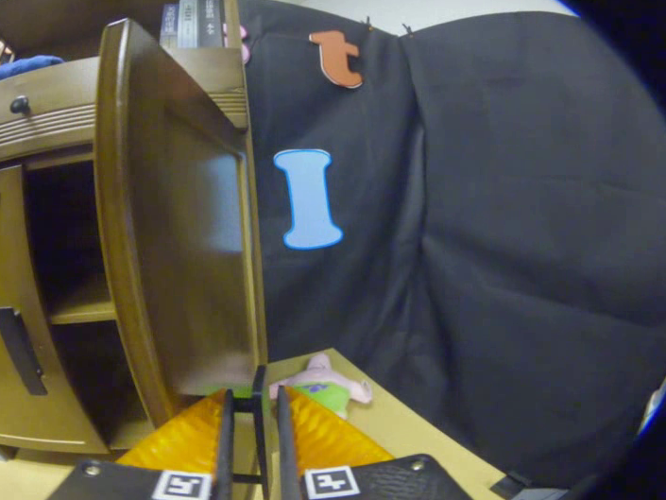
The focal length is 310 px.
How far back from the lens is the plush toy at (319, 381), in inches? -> approx. 24.6 in
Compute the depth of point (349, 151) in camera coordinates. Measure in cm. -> approx. 94.2 cm
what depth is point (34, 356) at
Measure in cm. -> approx. 21.4 cm
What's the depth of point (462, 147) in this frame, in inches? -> approx. 36.1 in
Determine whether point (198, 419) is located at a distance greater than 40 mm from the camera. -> yes
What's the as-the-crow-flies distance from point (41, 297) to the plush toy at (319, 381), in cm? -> approx. 57.9 cm
